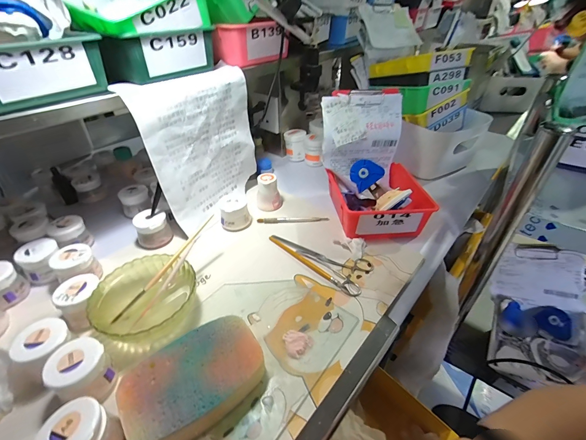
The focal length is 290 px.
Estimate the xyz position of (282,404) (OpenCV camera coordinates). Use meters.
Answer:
(-0.011, 0.190, 0.299)

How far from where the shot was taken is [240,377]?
0.289 metres

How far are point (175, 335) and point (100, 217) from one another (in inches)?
14.76

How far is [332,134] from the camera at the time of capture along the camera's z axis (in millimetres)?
537

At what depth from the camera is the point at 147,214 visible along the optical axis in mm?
487

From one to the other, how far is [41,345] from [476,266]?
656mm

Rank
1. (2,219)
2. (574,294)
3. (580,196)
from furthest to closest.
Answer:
(574,294), (2,219), (580,196)

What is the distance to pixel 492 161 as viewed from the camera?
0.771 m

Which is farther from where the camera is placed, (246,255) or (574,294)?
(574,294)

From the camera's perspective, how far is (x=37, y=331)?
315 millimetres

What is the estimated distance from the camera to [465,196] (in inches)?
25.07

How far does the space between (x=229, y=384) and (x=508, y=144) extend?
832 millimetres

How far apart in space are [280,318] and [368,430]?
24.4 cm

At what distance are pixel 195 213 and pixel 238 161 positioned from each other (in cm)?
13.7

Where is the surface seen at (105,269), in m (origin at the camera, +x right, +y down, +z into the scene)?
(-0.315, 0.083, 0.487)

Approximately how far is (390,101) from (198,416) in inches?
22.10

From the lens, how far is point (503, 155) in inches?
29.13

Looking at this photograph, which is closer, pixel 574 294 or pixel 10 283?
pixel 10 283

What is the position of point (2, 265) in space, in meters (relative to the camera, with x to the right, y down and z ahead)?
(-0.404, 0.063, 0.403)

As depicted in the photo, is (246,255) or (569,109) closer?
(246,255)

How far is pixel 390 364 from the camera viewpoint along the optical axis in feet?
2.344

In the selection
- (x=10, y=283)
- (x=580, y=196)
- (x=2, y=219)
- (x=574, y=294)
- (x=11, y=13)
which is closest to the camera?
(x=11, y=13)

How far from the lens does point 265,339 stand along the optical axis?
1.171 feet
